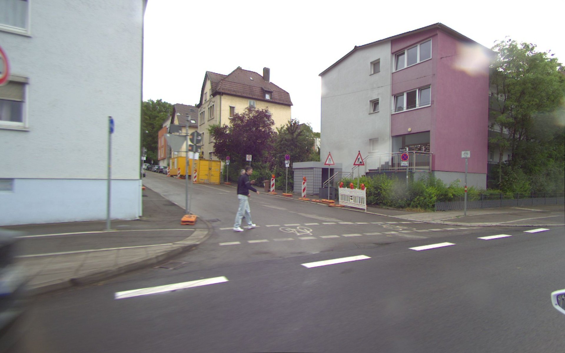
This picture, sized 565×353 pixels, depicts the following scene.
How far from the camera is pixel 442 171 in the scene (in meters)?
17.5

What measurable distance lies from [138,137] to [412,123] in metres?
15.3

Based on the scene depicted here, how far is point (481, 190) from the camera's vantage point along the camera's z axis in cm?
1839

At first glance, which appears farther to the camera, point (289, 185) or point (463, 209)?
point (289, 185)

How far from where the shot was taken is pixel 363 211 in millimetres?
14272

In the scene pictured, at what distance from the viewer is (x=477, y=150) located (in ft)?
64.4

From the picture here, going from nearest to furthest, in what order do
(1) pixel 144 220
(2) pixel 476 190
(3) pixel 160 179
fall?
(1) pixel 144 220
(2) pixel 476 190
(3) pixel 160 179

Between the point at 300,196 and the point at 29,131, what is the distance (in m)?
13.8

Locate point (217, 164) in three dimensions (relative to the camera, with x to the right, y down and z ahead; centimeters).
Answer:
(-750, -149, 3221)

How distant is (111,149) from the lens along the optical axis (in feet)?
30.9

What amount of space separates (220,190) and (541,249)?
61.0 ft

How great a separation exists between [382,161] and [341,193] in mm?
5473

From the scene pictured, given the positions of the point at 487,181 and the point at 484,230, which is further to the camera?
the point at 487,181

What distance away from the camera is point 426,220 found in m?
11.5

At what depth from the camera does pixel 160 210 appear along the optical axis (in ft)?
37.2

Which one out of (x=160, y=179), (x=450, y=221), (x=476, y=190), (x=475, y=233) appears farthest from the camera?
(x=160, y=179)

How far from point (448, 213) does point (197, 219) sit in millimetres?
11080

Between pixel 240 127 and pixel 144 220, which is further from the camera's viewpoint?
pixel 240 127

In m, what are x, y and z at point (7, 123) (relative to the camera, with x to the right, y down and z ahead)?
(-7.85, -1.50, 8.19)

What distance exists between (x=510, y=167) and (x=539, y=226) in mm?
14127

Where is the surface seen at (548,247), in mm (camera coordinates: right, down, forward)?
(6035, 1523, 6625)

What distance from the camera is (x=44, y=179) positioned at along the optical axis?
28.2 feet

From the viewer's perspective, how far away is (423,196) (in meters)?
15.1
